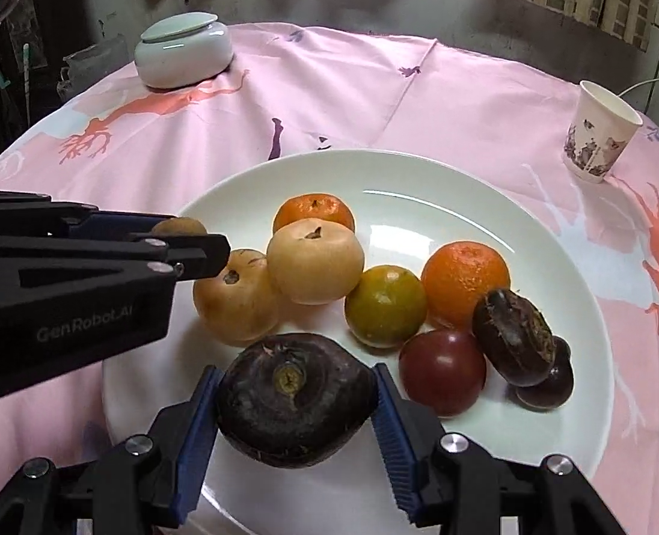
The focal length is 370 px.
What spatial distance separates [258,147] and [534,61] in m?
0.916

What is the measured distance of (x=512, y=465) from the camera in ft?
0.231

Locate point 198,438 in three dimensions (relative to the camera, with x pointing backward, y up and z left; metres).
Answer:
(-0.080, -0.042, 0.032)

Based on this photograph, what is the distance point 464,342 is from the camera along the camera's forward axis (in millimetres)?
142

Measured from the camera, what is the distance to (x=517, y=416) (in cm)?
15.6

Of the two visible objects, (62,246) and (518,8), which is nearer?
(62,246)

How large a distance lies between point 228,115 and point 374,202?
209 mm

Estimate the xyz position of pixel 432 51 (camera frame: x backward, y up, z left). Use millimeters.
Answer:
(-455, 310, -153)

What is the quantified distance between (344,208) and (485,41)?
37.13 inches

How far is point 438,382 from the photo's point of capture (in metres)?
0.140

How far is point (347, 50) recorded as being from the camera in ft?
1.505

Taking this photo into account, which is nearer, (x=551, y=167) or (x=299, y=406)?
(x=299, y=406)

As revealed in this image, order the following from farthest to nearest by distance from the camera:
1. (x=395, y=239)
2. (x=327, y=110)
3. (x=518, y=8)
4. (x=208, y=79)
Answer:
(x=518, y=8) > (x=208, y=79) > (x=327, y=110) > (x=395, y=239)

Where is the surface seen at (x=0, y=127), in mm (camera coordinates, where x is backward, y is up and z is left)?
(-1133, 694, 1534)

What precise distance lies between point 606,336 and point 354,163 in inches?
7.36

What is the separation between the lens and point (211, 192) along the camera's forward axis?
8.41 inches

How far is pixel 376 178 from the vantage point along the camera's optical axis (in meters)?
0.239

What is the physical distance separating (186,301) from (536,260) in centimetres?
20.4

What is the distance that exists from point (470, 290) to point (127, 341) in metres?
0.144

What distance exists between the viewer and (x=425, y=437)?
0.078 meters

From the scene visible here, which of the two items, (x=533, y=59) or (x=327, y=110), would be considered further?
(x=533, y=59)

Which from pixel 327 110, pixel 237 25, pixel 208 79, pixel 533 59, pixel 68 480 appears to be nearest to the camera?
pixel 68 480

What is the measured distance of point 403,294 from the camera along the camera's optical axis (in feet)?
0.529
